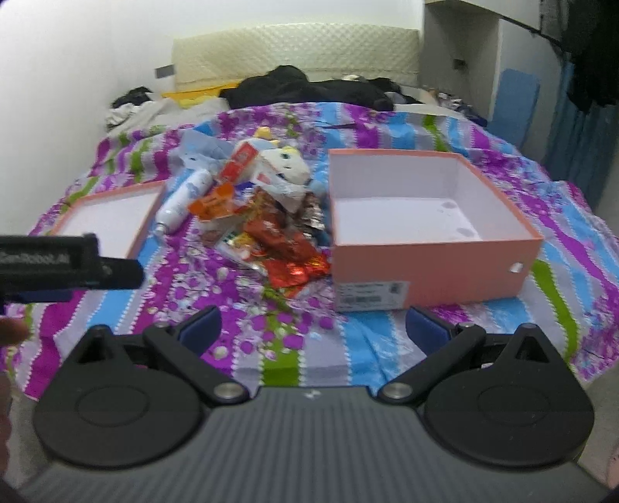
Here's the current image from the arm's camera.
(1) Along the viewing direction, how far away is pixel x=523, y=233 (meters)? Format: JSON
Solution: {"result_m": 0.371}
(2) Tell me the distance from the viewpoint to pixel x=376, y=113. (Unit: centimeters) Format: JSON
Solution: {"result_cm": 84.7}
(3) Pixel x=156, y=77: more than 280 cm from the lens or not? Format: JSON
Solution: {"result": false}
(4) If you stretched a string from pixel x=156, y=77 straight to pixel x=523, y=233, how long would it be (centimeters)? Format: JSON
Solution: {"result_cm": 250.1}
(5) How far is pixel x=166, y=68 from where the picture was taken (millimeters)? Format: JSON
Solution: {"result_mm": 1753}
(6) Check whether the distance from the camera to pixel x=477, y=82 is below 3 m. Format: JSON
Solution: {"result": true}
